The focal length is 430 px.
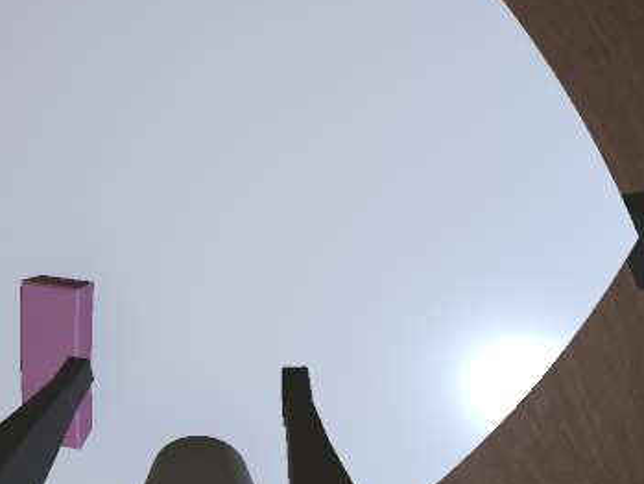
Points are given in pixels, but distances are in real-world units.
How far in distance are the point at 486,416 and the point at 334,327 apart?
0.375 feet

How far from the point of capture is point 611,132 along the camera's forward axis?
1448 millimetres

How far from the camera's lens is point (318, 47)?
0.20m

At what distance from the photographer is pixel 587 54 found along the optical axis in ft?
4.65

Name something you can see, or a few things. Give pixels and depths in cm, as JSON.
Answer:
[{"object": "block", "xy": [56, 338], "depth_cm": 14.9}]

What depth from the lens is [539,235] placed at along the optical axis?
0.24 m

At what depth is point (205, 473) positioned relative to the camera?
0.15 meters

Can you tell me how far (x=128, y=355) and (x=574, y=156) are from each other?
279 millimetres

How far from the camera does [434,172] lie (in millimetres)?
217

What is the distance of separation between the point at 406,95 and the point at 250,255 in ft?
0.37

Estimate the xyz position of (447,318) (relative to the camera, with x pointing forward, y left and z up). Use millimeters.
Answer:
(221, -66, -41)

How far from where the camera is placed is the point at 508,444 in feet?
4.42

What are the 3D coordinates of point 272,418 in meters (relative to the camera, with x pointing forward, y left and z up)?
(0.199, 0.022, -0.086)

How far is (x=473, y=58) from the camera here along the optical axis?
8.78 inches

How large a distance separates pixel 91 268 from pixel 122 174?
4.5 centimetres
